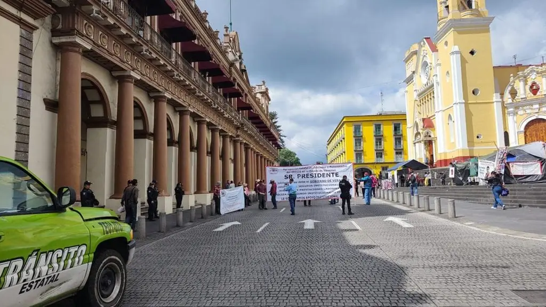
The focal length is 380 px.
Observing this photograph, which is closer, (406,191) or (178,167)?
(178,167)

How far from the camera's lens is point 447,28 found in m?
44.0

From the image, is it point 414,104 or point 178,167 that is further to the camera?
point 414,104

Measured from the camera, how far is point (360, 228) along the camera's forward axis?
39.0 feet

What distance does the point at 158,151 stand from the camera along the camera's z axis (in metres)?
18.2

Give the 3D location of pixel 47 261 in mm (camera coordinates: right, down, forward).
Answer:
(-2172, 1046, 3621)

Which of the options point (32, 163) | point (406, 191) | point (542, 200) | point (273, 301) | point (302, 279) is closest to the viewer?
point (273, 301)

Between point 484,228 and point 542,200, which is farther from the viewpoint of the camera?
point 542,200

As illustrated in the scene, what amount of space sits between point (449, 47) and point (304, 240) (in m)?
42.4

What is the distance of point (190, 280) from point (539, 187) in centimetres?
1761

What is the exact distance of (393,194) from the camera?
24781 millimetres

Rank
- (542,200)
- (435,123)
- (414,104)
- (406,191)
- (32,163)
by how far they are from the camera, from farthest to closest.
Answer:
(414,104) → (435,123) → (406,191) → (542,200) → (32,163)

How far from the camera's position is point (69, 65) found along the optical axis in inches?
453

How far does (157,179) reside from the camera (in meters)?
18.3

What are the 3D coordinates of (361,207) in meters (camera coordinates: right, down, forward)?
(4.93, 3.00, 21.00)

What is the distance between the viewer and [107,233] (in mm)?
4609

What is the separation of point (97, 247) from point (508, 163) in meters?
24.2

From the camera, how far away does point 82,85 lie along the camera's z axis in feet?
46.1

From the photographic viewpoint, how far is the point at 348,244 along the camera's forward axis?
30.0 ft

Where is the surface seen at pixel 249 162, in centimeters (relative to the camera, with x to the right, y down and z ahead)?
(-262, 99, 4247)

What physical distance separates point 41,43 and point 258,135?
37180 mm

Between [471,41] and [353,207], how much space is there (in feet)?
106

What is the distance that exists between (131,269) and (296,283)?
11.0 feet
